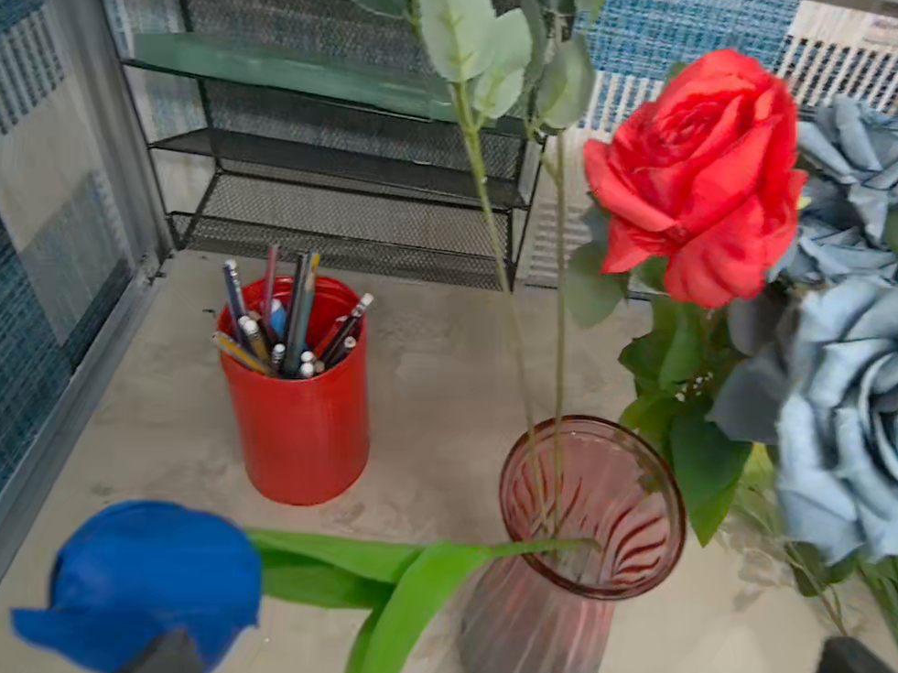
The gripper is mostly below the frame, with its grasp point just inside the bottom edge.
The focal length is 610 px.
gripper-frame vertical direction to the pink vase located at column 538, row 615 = down
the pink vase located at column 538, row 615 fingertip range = 26.0 centimeters
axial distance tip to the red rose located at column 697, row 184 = 15.9 centimeters
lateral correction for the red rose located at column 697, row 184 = right
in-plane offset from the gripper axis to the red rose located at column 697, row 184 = right 6.2 centimeters, then up 2.8 centimeters
